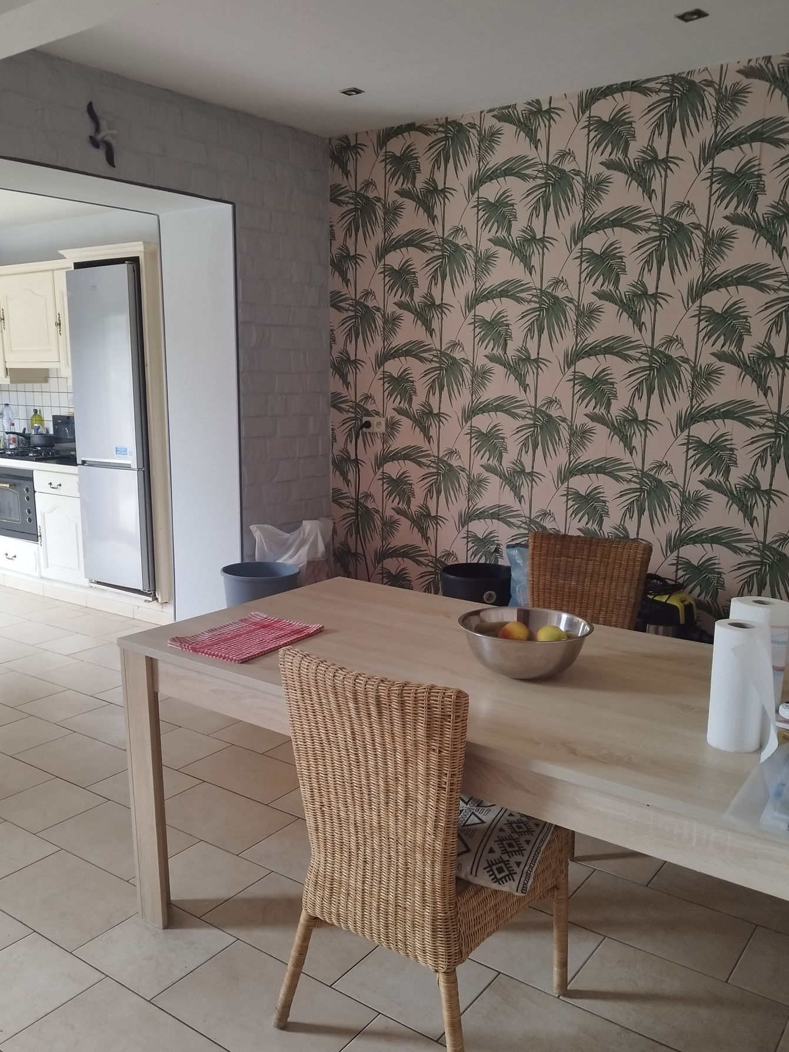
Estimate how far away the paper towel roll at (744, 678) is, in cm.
156.8
